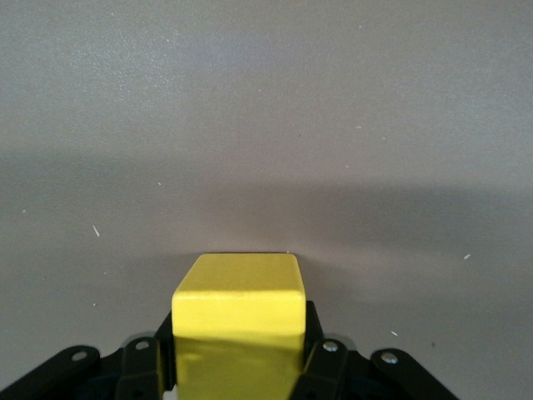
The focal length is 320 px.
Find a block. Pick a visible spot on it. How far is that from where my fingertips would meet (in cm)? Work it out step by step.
Where the fingertips would meet: pixel (247, 318), depth ≈ 16.4 cm
Block: pixel (239, 303), depth ≈ 12.1 cm
Forward = object depth − fingertip depth = 12.1 − 16.4 = -4.3 cm
Right of the fingertips ≈ 0.0 cm
Down from the fingertips ≈ -2.1 cm
Total distance = √(forward² + right² + down²) = √((-4.3)² + 0.0² + (-2.1)²) = 4.8 cm
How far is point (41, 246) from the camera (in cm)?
17.1
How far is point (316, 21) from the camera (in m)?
0.144
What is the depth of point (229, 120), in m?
0.154
